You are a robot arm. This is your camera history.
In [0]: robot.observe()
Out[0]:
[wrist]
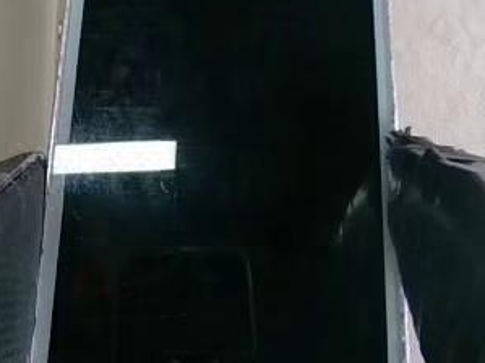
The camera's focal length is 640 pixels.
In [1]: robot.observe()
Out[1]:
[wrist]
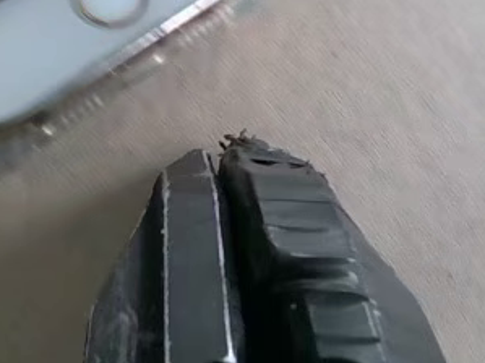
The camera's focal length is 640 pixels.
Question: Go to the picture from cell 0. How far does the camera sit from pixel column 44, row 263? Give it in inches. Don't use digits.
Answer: four inches

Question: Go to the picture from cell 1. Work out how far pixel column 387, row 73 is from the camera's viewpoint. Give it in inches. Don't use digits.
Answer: five inches

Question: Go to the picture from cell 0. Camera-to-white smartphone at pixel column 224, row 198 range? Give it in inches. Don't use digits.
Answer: four inches

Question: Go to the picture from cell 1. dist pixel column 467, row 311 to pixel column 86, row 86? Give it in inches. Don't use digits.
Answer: three inches

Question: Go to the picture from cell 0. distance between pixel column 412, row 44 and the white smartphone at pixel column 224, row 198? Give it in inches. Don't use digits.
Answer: three inches

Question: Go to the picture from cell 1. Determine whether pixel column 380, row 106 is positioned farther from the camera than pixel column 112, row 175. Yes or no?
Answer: yes

